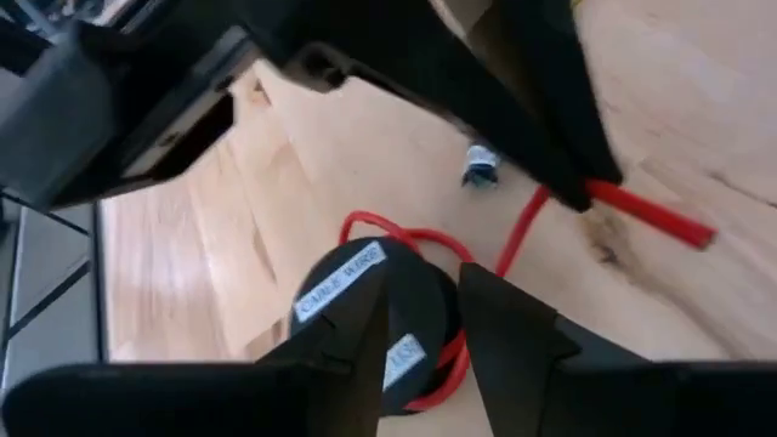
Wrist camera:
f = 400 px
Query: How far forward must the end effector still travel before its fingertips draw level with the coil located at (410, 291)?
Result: About 0.025 m
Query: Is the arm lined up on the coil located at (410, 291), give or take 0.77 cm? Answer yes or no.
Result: No
